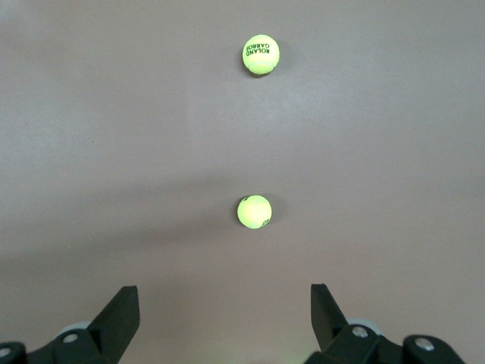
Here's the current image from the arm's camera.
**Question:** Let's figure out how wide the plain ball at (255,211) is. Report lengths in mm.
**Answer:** It's about 73 millimetres across.

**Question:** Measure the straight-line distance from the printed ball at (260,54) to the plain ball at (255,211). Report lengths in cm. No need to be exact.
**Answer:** roughly 29 centimetres

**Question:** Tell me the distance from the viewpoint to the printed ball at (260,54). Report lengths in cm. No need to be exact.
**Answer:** Roughly 53 centimetres.

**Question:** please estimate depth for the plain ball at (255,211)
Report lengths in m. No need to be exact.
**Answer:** Around 0.58 metres.

